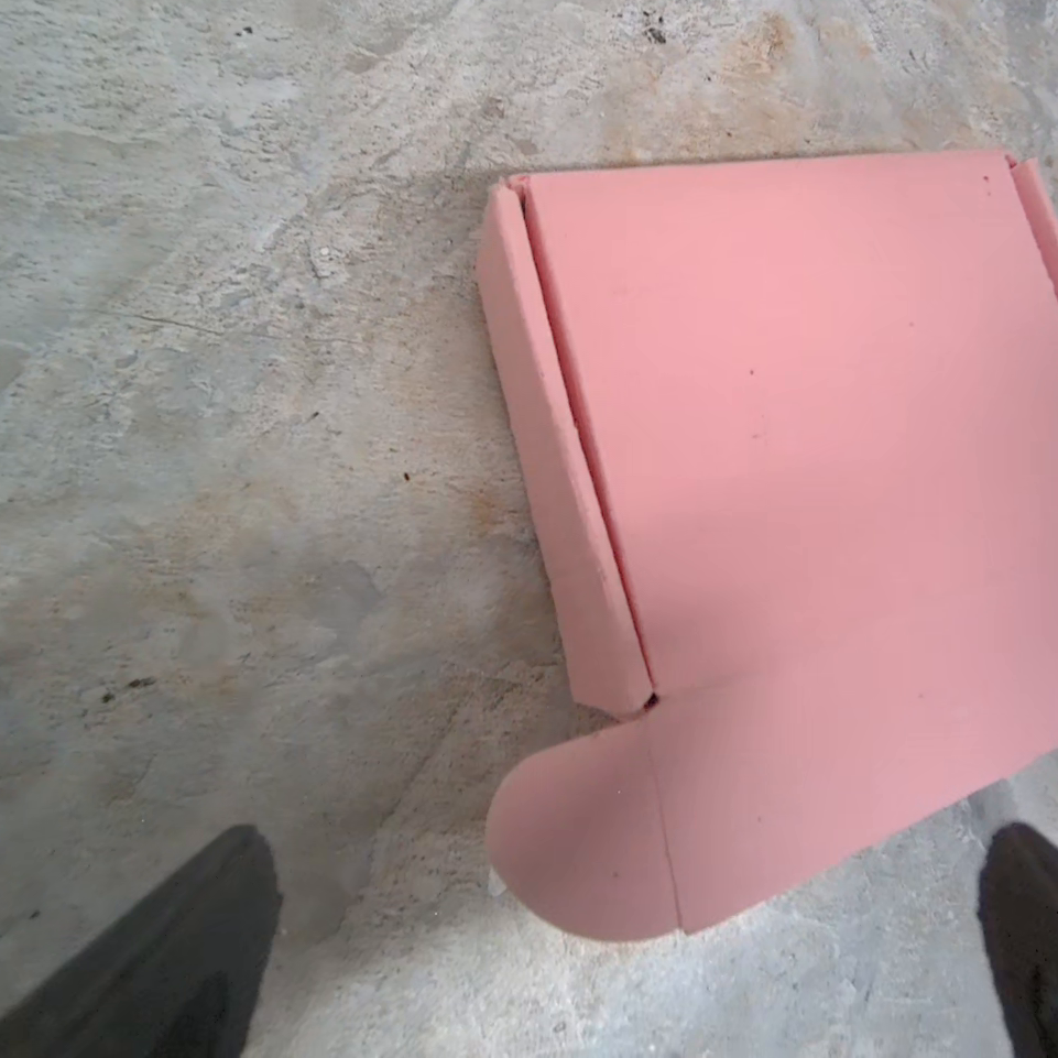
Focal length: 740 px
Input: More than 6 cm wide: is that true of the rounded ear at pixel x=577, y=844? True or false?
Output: false
